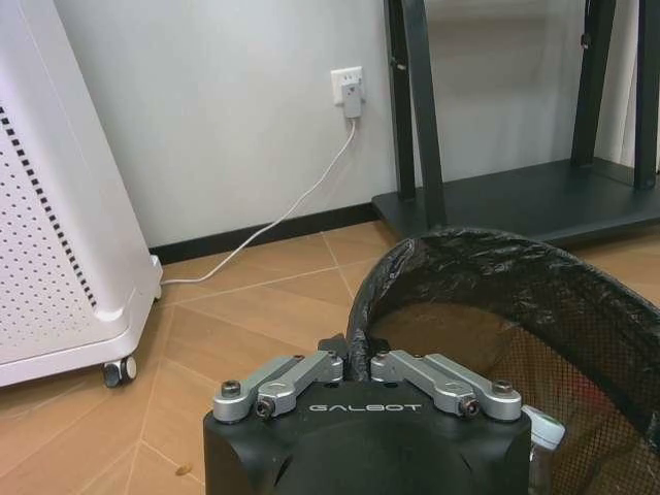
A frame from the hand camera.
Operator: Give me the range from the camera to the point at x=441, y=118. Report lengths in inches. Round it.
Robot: The depth is 45 in.
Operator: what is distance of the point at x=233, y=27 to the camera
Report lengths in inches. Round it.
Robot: Approximately 38 in.
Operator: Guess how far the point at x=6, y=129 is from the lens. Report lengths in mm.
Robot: Estimated at 535 mm.
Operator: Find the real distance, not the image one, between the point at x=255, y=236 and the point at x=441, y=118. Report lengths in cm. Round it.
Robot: Around 63 cm.
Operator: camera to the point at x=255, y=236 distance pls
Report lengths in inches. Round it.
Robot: 47 in.
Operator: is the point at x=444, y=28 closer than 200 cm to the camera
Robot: Yes.
